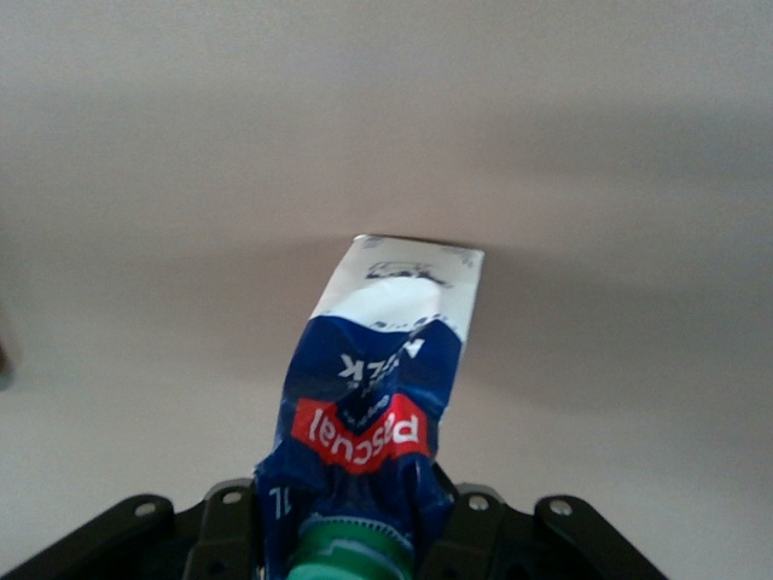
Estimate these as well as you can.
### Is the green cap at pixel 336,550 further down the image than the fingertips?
Yes.

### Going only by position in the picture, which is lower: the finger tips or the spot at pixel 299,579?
The spot at pixel 299,579.

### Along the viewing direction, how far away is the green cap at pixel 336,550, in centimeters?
10.8 cm.

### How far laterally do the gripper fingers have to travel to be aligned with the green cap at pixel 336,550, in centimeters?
0.2 cm to the left.

